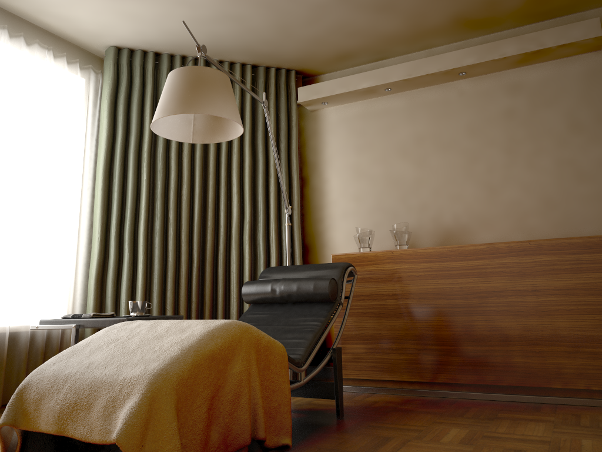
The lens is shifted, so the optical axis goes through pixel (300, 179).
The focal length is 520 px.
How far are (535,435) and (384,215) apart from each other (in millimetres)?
1967

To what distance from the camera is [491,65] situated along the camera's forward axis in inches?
144

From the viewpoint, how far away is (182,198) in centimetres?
383

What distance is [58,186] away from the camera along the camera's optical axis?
3483 mm

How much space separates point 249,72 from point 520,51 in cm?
203

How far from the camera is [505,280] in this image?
3.07m

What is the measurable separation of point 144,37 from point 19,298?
1.95 metres

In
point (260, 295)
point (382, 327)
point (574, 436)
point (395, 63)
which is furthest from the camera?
point (395, 63)

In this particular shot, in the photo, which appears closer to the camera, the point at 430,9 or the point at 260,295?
the point at 260,295

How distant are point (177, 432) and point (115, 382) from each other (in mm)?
252

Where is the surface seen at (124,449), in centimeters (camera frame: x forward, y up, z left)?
(143, -74, 49)

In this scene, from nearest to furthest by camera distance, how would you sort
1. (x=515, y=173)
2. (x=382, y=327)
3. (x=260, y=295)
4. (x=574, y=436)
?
(x=574, y=436)
(x=260, y=295)
(x=382, y=327)
(x=515, y=173)

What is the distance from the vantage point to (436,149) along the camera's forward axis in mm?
3872

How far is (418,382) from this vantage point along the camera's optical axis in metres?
3.21

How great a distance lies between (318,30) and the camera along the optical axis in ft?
12.3

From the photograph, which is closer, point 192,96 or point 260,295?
point 192,96

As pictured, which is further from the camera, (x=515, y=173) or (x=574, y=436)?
(x=515, y=173)

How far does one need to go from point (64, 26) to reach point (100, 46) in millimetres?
324

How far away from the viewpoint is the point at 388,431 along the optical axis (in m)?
2.34

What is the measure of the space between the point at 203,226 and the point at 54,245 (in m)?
1.02

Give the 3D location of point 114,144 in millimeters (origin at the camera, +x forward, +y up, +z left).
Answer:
(3826, 256, 1375)

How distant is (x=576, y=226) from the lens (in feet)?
11.0

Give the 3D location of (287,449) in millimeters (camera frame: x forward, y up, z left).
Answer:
(2032, -1056, 54)
